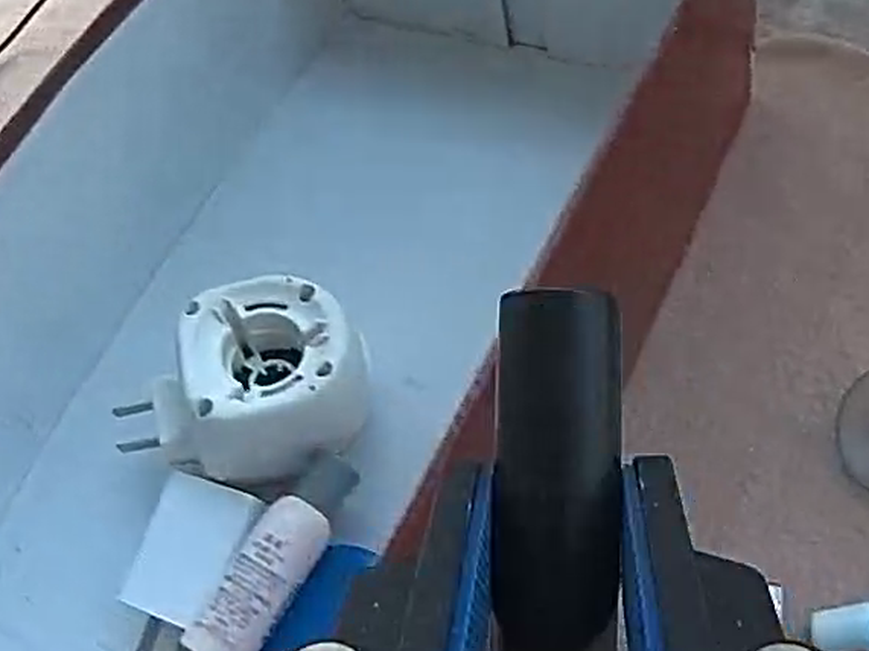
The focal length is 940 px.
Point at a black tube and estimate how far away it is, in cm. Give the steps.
Position in the image: (562, 385)
Opposite edges: (493, 487), (621, 491)
Apparent span = √((621 − 493)² + (491 − 487)²) = 128 px
True span ≈ 1.6 cm
Depth = focal length × true span / apparent span = 940 × 1.6 / 128 = 11.8 cm
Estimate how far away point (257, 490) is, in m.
0.270
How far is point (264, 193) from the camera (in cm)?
35.9
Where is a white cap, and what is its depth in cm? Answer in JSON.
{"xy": [849, 625], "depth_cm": 23.2}
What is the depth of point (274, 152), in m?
0.370
